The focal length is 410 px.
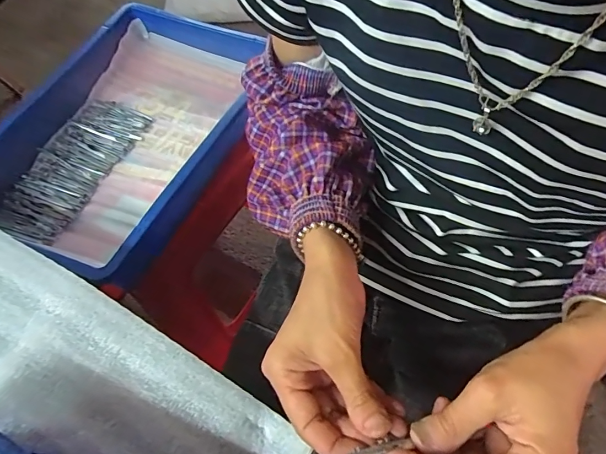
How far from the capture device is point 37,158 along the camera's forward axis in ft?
1.949

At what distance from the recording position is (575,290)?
287 mm

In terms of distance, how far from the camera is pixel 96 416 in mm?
295

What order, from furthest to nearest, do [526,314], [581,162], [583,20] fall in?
[526,314] → [581,162] → [583,20]

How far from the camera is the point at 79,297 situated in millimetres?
331

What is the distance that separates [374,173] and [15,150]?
0.502 meters

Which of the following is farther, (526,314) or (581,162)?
(526,314)

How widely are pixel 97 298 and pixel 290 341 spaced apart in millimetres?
161

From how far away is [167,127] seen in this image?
2.057ft

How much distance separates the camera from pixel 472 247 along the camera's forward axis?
1.134 feet

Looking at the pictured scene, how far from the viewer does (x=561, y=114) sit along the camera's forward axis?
20.5 centimetres

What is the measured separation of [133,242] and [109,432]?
0.654ft

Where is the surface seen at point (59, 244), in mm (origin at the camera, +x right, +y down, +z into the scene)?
(-300, 21, 529)

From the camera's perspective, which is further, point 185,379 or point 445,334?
point 445,334

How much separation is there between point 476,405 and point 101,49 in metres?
0.687

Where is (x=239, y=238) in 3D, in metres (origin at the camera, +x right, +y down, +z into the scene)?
(-0.159, 0.027, 1.047)

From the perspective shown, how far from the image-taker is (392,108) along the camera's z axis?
27.1 cm

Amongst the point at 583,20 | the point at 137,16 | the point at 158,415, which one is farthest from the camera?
the point at 137,16

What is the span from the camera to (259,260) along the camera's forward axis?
103.1 centimetres

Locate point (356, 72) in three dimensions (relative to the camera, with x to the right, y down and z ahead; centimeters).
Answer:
(3.6, -10.3, 26.5)

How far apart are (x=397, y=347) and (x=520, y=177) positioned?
0.182 m

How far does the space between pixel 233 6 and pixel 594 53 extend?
149.9 centimetres

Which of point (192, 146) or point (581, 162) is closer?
point (581, 162)
